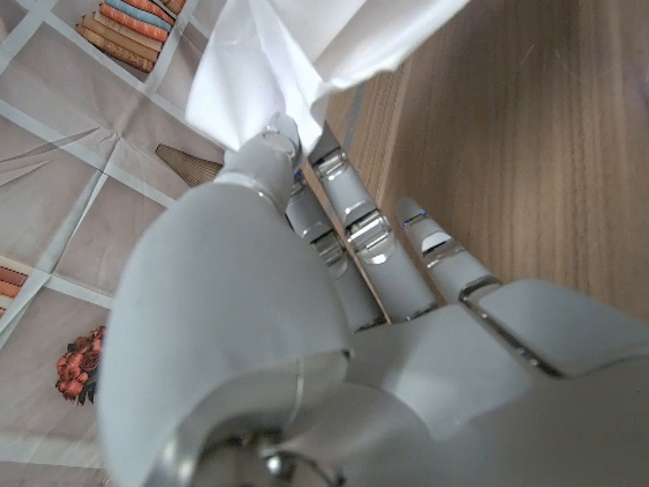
> How far from the camera would you say the spot at 515,254 is? Answer in a sentence.
Along the camera's viewing axis, the spot at 515,254 is 19.4 centimetres out.
> What's the depth to the spot at 65,291? Answer in a sentence.
The depth of the spot at 65,291 is 41.0 centimetres.
> closest to cam between the spot at 66,238 and the spot at 514,117? Answer in a sentence.
The nearer to the camera, of the spot at 66,238 and the spot at 514,117, is the spot at 514,117.
> How far into the scene is the spot at 602,117, counting from the camera? Answer in a sentence.
The z-distance from the camera to the spot at 602,117 is 18.9 centimetres.
> Which has the larger depth value, the spot at 621,261 or the spot at 89,355? Answer in a sentence.
Ranking the spot at 621,261 and the spot at 89,355 by depth, the farther comes out as the spot at 89,355.
